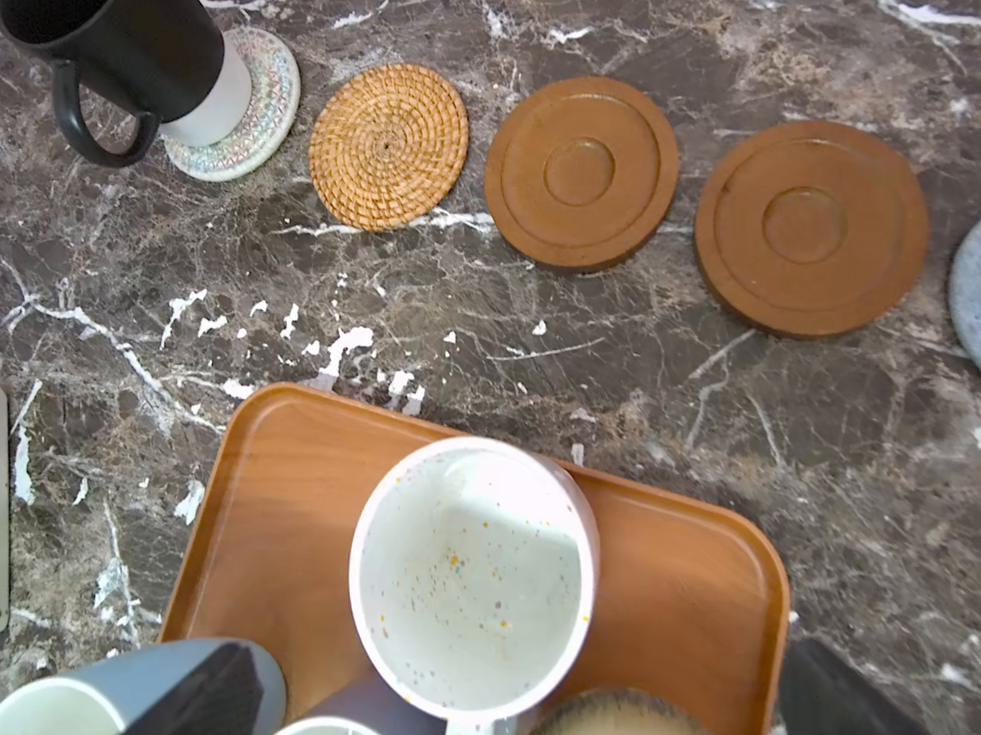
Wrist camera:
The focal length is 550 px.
The brown wooden coaster seen at [814, 221] is positioned to the gripper's right.
Reaching the black mug seen at [91, 35] means the fingers travel 21 centimeters left, 10 centimeters up and 25 centimeters forward.
Along where the gripper points, the separation between its tips and the brown wooden coaster seen at [814, 221] is 22 centimeters.
For the fingertips to be even with the tan rattan coaster seen at [387, 140], the arm must advance 31 centimeters.
The in-plane displacement between the gripper axis and the tan rattan coaster seen at [387, 140] amounts to 8 centimeters left and 5 centimeters up.
In the left-right direction, the tray seen at [690, 622] is displaced from the claw by 9 centimeters right.
Looking down the gripper's axis, the fingertips are behind the tray seen at [690, 622] by 12 centimeters.
